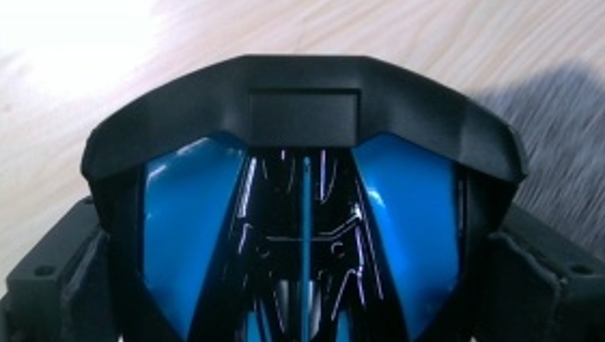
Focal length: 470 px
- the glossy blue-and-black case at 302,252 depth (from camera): 74 mm
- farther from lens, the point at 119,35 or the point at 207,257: the point at 119,35
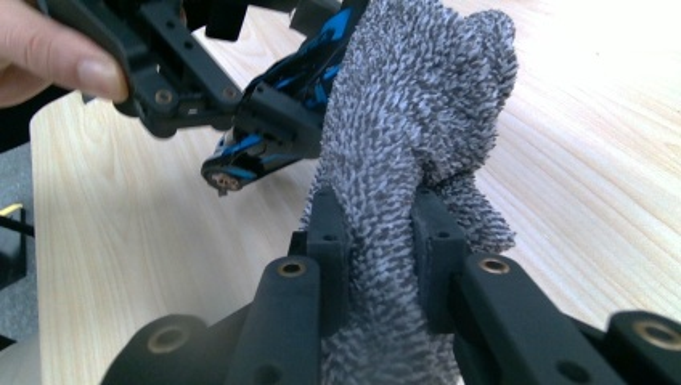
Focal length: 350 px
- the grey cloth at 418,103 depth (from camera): 93 mm
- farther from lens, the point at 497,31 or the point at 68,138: the point at 68,138
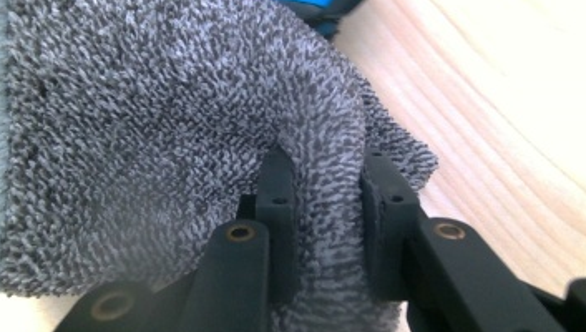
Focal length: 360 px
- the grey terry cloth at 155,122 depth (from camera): 83 mm
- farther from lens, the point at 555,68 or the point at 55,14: the point at 555,68
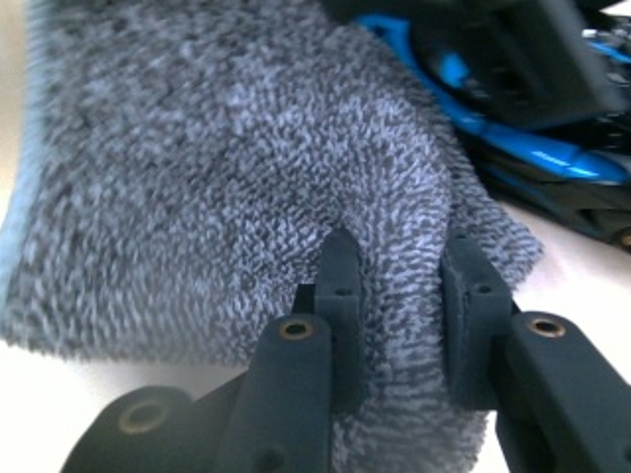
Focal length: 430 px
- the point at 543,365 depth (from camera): 59 mm
